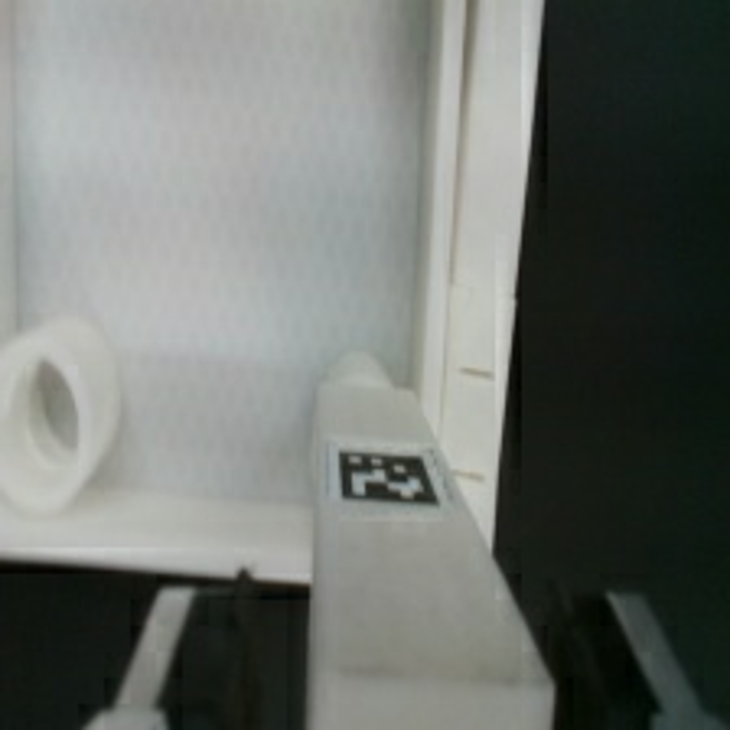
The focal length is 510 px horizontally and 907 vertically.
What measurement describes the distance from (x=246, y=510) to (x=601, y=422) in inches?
5.49

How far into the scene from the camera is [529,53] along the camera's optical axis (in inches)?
6.33

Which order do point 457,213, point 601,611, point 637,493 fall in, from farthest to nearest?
point 637,493 > point 457,213 > point 601,611

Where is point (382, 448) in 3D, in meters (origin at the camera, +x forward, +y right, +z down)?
(0.140, 0.003, 0.014)

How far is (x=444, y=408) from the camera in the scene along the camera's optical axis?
17.2cm

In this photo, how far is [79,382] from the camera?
16.2 centimetres

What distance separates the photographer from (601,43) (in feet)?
0.621

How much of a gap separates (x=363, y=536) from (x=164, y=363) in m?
0.111

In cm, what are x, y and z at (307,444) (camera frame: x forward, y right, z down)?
(19.6, -2.4, 1.8)

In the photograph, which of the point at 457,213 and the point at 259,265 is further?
the point at 259,265

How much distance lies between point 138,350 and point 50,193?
0.135 feet

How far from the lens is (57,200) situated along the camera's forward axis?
0.179 metres

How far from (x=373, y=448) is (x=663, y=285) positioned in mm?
133

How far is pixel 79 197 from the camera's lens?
0.588 ft

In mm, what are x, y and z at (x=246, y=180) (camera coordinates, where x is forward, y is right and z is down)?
(183, -44, -36)

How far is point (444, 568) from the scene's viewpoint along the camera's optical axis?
0.331 ft

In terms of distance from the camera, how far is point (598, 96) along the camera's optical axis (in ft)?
0.627

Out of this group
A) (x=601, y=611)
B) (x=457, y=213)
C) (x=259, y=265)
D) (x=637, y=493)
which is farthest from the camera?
(x=637, y=493)

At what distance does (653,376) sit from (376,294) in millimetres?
112

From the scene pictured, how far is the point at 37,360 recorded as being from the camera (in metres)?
0.175

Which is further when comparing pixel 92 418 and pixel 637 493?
pixel 637 493

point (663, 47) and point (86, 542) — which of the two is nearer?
point (86, 542)

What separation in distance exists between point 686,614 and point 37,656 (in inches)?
10.30
